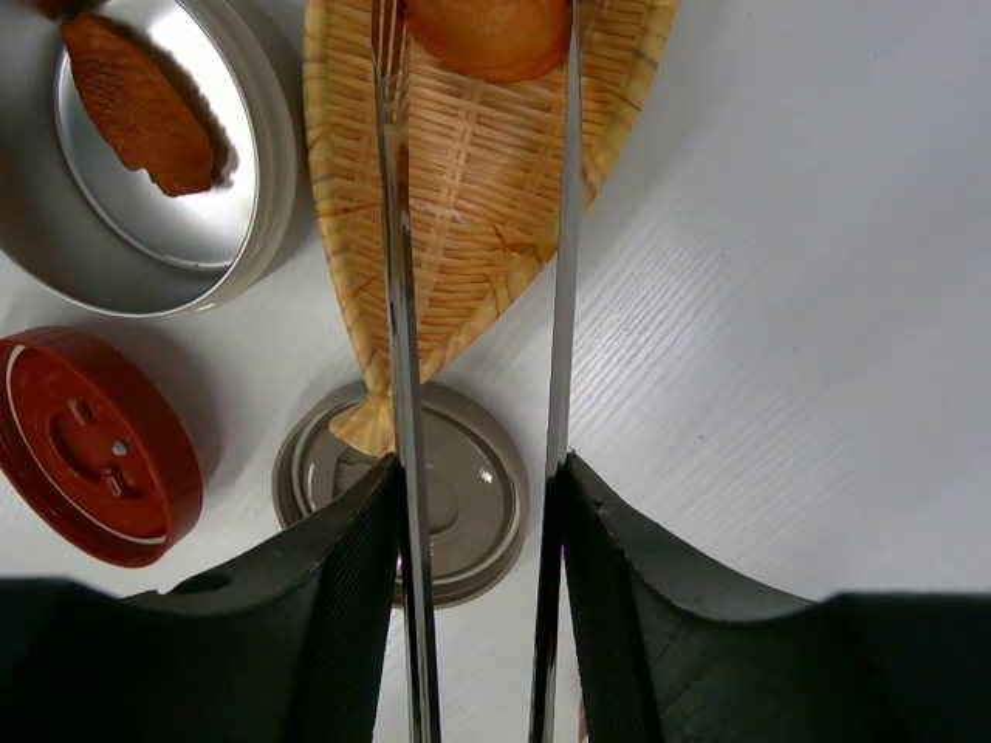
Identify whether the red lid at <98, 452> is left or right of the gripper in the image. Left
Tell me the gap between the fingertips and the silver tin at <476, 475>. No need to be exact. About 5 inches
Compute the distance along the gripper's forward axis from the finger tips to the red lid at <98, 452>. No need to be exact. About 3 inches
